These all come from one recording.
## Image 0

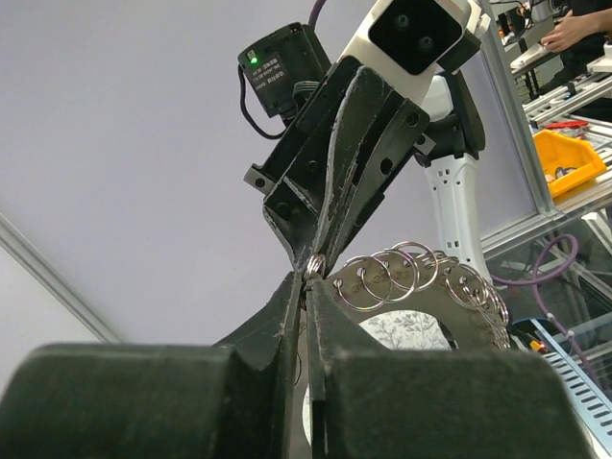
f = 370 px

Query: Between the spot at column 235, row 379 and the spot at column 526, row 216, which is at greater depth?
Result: spot at column 526, row 216
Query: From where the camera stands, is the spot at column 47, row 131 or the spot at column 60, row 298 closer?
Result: spot at column 47, row 131
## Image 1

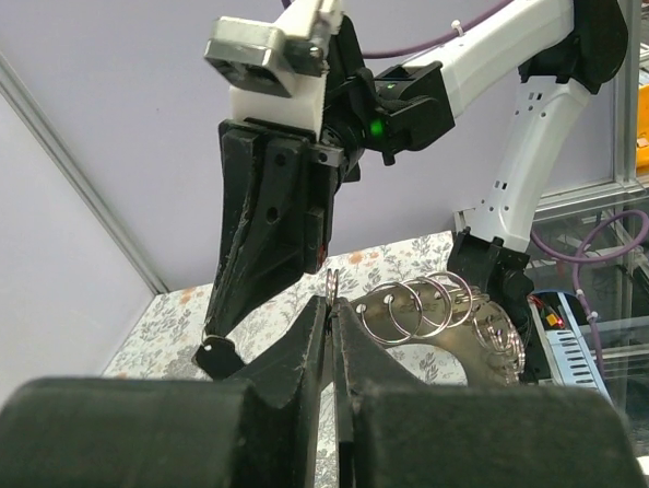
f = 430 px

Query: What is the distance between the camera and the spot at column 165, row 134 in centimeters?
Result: 83.9
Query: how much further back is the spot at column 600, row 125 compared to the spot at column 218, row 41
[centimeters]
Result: 47.4
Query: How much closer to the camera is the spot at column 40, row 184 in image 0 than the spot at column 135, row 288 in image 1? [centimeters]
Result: 24.2
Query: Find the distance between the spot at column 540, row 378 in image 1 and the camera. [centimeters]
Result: 48.8
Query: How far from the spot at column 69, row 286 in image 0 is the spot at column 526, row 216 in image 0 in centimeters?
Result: 104.5
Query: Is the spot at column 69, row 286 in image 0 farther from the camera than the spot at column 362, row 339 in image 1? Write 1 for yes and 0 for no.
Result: 1
